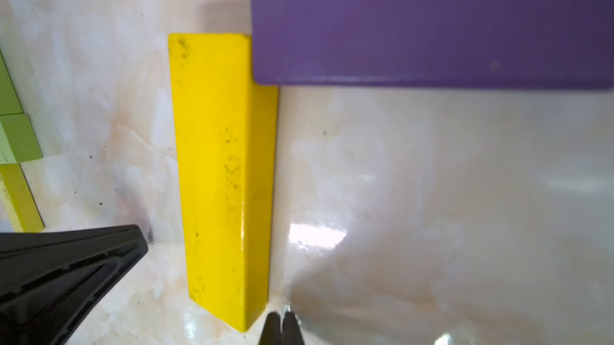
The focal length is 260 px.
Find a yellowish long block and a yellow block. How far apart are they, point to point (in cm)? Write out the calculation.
Yellowish long block: at (9, 178), depth ≈ 21.6 cm
Yellow block: at (225, 109), depth ≈ 6.8 cm
Offset across the image ≈ 21.3 cm
Depth offset = 21.6 − 6.8 = 14.8 cm
Total distance = √(offset across the image² + depth offset²) = √(21.3² + 14.8²) = 25.9 cm
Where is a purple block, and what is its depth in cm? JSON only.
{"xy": [518, 22], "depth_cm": 3.7}
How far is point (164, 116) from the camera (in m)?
0.106
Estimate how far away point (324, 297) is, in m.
0.089
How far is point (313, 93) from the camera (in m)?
0.071
